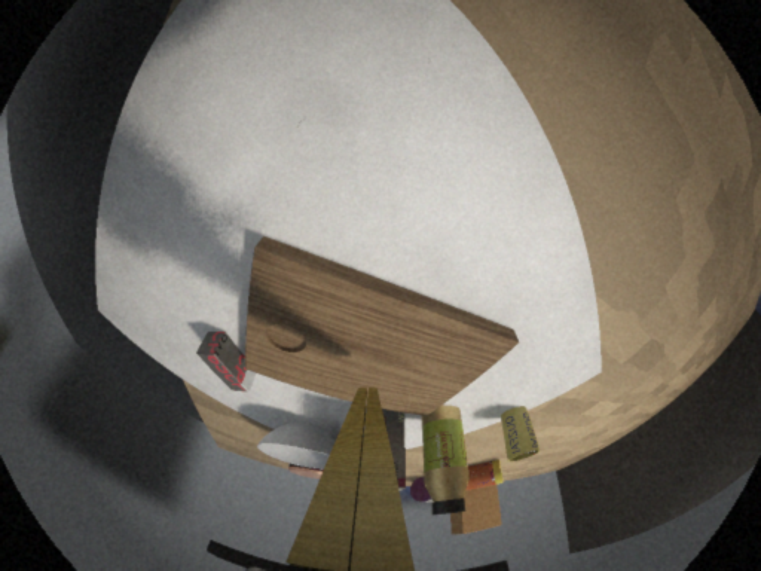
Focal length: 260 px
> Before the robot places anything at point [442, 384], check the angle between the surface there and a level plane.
0 degrees
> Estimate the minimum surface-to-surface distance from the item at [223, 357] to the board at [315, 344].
4 mm
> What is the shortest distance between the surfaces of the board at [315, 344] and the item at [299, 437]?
90 mm
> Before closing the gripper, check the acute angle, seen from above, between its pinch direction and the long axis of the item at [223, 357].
81 degrees
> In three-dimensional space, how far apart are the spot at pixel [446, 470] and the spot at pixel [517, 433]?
99 mm
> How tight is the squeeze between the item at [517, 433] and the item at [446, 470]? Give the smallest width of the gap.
56 mm
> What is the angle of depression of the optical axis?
52 degrees
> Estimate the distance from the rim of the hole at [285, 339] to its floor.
3 mm
